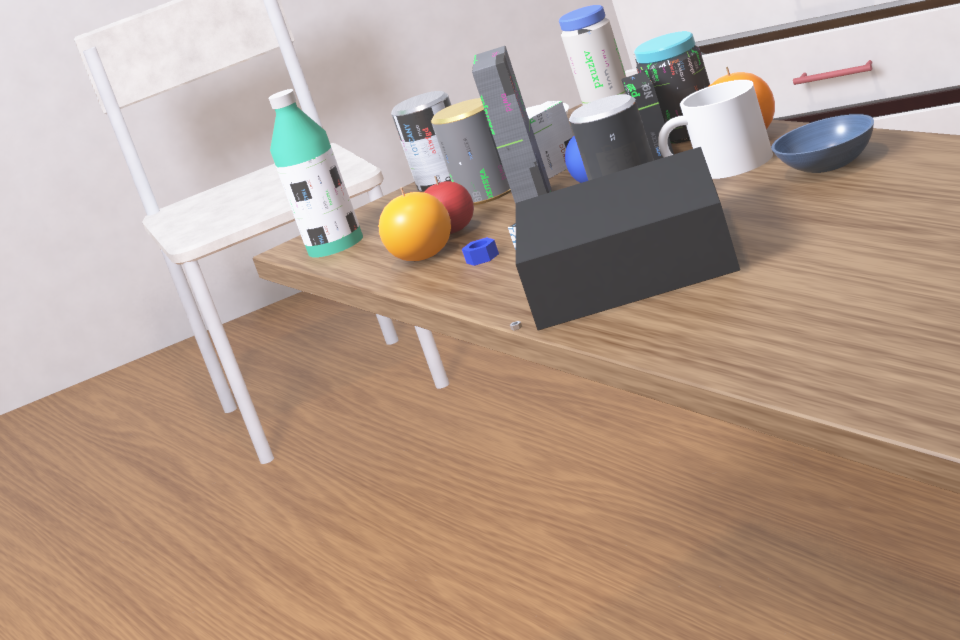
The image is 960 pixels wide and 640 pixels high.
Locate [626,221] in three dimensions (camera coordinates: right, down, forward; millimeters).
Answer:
(137, -92, 1852)

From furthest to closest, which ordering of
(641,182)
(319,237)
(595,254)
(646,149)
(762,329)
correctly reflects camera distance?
(319,237) > (646,149) > (641,182) > (595,254) > (762,329)

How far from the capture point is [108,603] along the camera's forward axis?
136.89 inches

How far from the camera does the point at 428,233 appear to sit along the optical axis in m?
2.161

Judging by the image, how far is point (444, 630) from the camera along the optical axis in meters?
2.978

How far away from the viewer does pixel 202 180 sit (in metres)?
4.763

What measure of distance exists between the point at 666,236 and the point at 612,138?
11.63 inches

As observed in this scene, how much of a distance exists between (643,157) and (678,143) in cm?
20.1

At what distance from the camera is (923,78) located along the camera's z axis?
10.526ft

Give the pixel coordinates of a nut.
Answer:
(480, 251)

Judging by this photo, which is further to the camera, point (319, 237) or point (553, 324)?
point (319, 237)

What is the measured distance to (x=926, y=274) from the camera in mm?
1684

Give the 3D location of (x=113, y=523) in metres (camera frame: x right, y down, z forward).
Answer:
(-0.709, 0.393, 3.831)

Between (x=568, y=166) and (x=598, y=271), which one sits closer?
(x=598, y=271)

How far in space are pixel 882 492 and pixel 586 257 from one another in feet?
4.108

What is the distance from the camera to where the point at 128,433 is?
4.307 meters

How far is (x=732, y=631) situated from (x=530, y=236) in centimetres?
99.2

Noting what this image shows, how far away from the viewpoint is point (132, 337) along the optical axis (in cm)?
479.5
